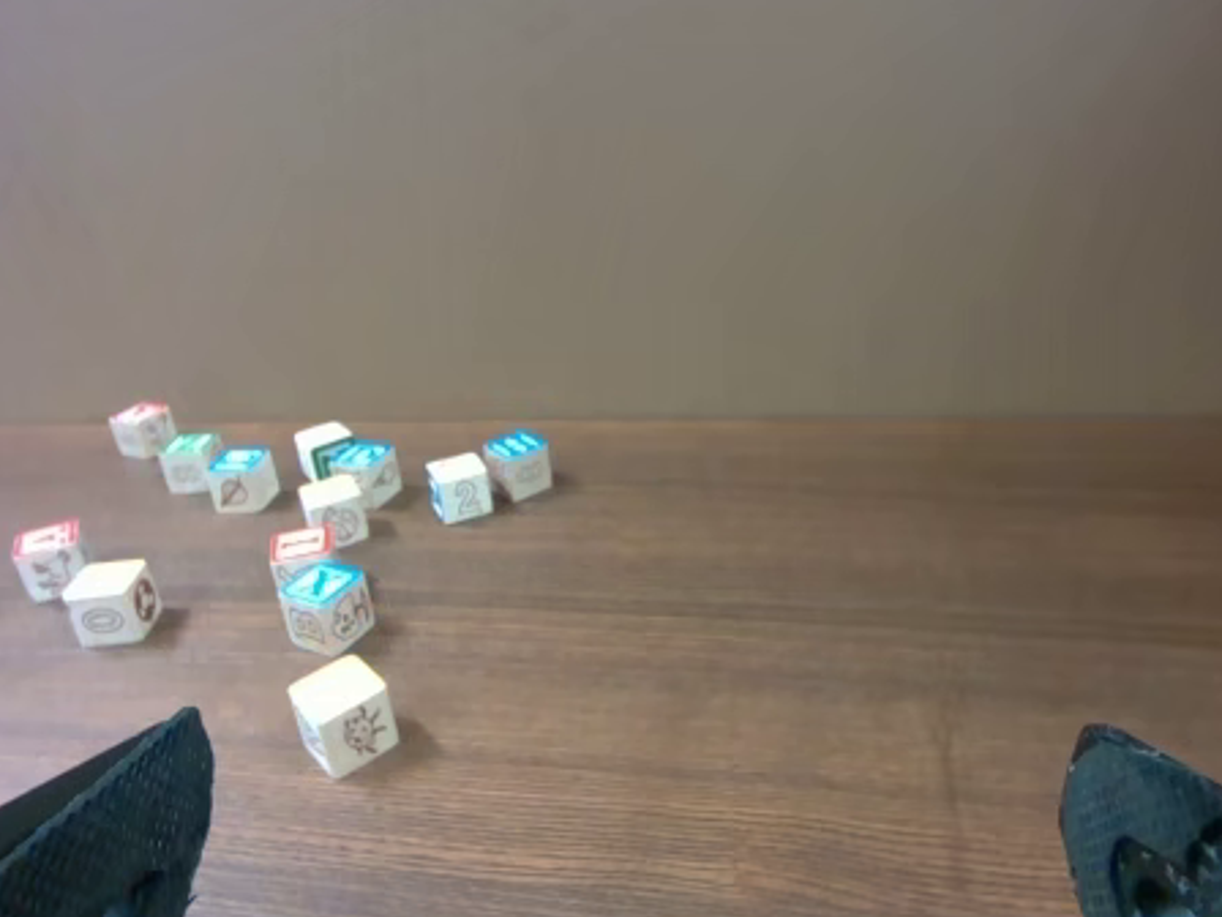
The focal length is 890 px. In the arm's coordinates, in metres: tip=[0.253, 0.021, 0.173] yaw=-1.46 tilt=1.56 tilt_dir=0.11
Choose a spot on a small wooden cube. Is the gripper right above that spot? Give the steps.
Small wooden cube: at (110, 593)
Where the gripper would land: below the picture
Error right in the picture ~ -0.266 m
Error up in the picture ~ 0.281 m
Picture right, in the arm's axes = (cos(yaw), sin(yaw)) = (cos(-1.46), sin(-1.46)) = (0.111, -0.994)
Picture up, in the arm's axes = (-sin(yaw), cos(yaw)) = (0.994, 0.111)
Move = error right * picture right + error up * picture up = -0.266 * (0.111, -0.994) + 0.281 * (0.994, 0.111) = (0.250, 0.296) m
New position = tip + move = (0.253, 0.021) + (0.250, 0.296) = (0.503, 0.317) m
Length of the move = sqrt(0.250**2 + 0.296**2) = 0.387 m
Lined up (within 0.02 m)? 0.387 >= 0.02, so no
